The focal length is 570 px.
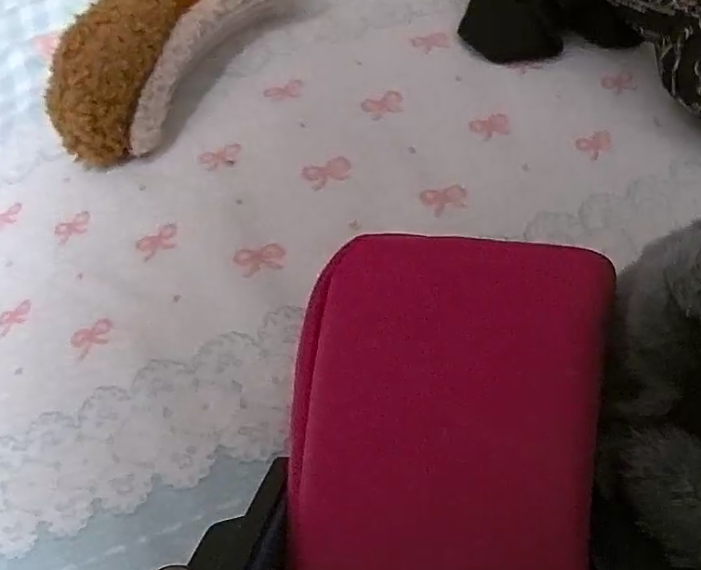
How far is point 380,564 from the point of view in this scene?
0.087m

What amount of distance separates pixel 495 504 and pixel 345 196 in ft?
0.390

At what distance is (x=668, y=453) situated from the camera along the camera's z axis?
0.289ft

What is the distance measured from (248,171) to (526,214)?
0.094 metres

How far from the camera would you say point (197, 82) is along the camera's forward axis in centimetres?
21.6

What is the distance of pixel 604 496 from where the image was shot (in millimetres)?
92

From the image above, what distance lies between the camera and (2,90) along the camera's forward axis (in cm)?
24.7

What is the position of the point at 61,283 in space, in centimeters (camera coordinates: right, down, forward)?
(-10.3, -0.3, 18.5)

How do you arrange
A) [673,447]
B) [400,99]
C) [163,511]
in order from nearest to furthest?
[673,447] < [163,511] < [400,99]

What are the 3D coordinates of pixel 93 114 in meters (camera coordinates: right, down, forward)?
(-0.091, -0.060, 0.181)

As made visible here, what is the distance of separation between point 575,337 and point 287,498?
59mm

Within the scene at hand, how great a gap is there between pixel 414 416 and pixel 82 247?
148 millimetres

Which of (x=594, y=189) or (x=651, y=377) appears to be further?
(x=594, y=189)

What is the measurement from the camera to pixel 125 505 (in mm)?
148

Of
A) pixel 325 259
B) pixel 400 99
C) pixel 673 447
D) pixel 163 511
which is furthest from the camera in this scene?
pixel 400 99

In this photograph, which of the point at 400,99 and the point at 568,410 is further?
the point at 400,99

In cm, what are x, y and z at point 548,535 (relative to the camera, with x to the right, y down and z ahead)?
(3.1, 4.0, 8.3)

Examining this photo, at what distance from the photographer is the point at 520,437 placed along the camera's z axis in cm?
8.9

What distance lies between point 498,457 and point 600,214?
0.111 m

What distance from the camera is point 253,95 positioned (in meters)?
0.211

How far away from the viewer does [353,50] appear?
216 millimetres

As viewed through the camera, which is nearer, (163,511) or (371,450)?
(371,450)

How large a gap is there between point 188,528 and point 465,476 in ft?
0.297
